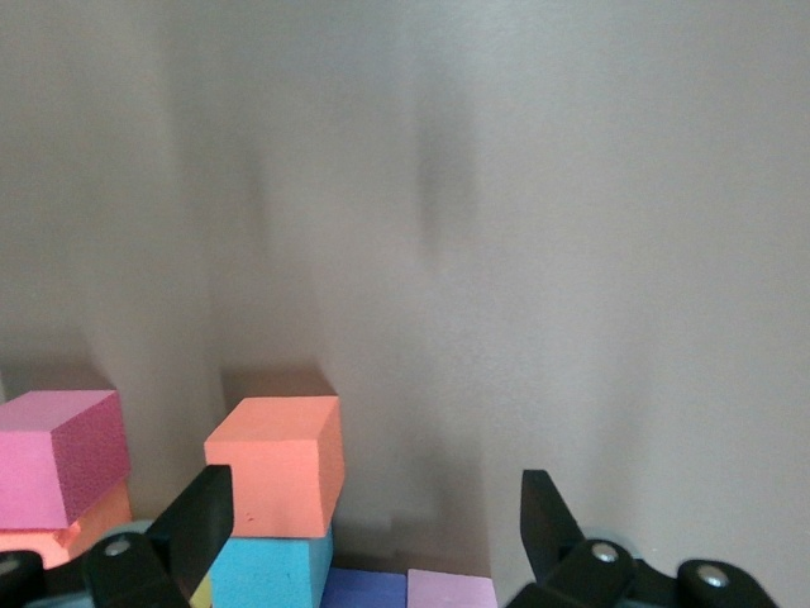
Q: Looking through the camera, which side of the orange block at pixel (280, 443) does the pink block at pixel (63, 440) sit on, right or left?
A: Left.
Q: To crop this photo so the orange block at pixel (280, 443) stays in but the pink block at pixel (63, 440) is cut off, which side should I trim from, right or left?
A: Left.
